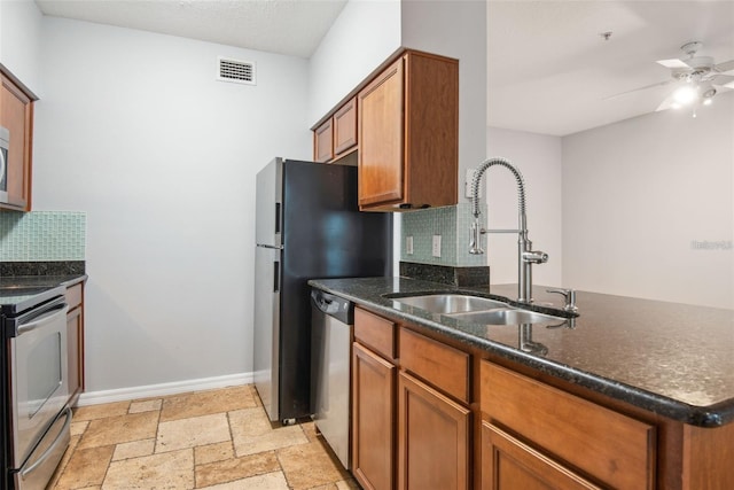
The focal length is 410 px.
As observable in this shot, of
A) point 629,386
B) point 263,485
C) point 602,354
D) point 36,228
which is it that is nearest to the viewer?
point 629,386

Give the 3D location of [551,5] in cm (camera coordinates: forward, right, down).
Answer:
(248, 112, -146)

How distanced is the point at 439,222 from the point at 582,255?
406cm

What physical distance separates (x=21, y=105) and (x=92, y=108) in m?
0.40

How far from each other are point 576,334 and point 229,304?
2.68 metres

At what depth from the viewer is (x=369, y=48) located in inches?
88.0

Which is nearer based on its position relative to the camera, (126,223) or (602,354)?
(602,354)

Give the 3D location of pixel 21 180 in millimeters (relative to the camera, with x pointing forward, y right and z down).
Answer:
(2529, -2141, -398)

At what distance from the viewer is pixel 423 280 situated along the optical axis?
92.0 inches

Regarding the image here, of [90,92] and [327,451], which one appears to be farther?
[90,92]

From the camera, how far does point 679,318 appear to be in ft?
4.11

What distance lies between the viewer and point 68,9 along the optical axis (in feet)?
8.71

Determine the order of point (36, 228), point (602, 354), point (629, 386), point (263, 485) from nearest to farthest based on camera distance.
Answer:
point (629, 386), point (602, 354), point (263, 485), point (36, 228)

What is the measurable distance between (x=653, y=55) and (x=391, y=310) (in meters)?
3.24

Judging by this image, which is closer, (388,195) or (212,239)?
(388,195)

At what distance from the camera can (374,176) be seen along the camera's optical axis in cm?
222

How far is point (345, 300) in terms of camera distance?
1.90 meters

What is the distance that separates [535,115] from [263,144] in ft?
10.7

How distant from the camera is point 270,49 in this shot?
323 centimetres

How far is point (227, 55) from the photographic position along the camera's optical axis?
316 centimetres

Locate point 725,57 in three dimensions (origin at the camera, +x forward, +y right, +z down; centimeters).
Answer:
(327, 287, -150)

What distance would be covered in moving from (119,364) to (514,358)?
2.95 metres

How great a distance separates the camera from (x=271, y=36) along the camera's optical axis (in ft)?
9.87
